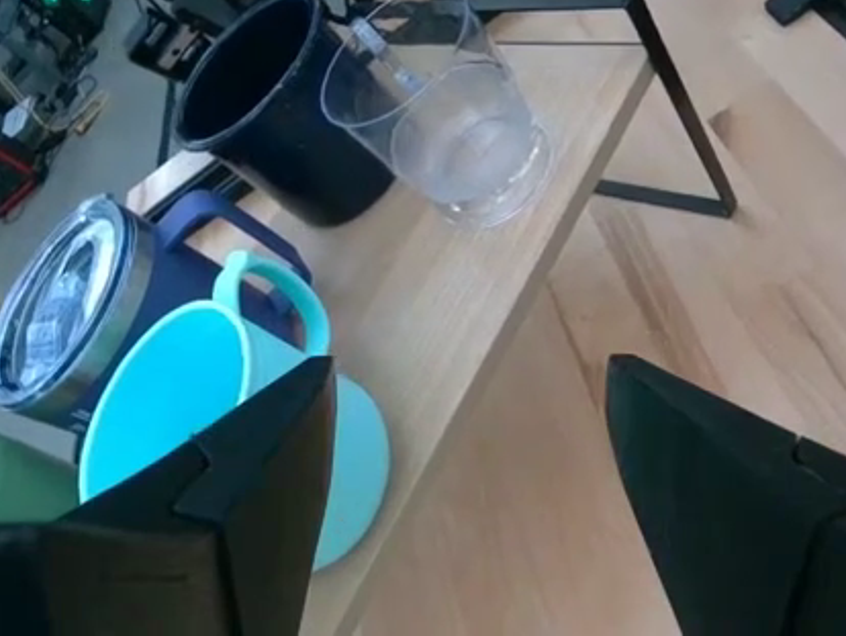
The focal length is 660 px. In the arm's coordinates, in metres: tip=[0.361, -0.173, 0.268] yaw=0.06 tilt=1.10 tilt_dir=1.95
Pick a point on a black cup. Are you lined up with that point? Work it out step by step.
Black cup: pixel (252, 121)
Where the gripper would land, going straight down: (764, 633)
Offset right in the picture ≈ -0.123 m
Offset up in the picture ≈ 0.189 m
Picture right, in the arm's axes = (cos(yaw), sin(yaw)) = (cos(0.06), sin(0.06)) = (0.998, 0.060)
Picture up, in the arm's axes = (-sin(yaw), cos(yaw)) = (-0.060, 0.998)
Move = offset right · picture right + offset up · picture up = -0.123 · (0.998, 0.060) + 0.189 · (-0.060, 0.998) = (-0.134, 0.181) m
Goal = tip + move = (0.361, -0.173) + (-0.134, 0.181) = (0.227, 0.008) m
Distance to move = √((-0.134)² + 0.181²) = 0.225 m
Lined up (within 0.02 m)? 0.225 ≥ 0.02, so no
